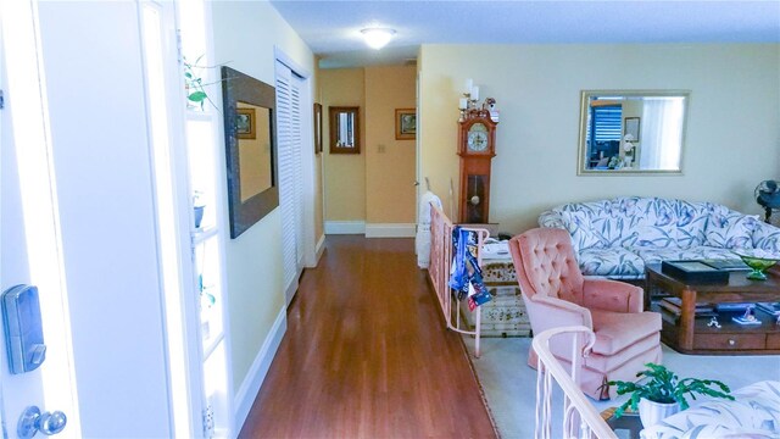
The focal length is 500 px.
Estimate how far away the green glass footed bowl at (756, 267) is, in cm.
346.1
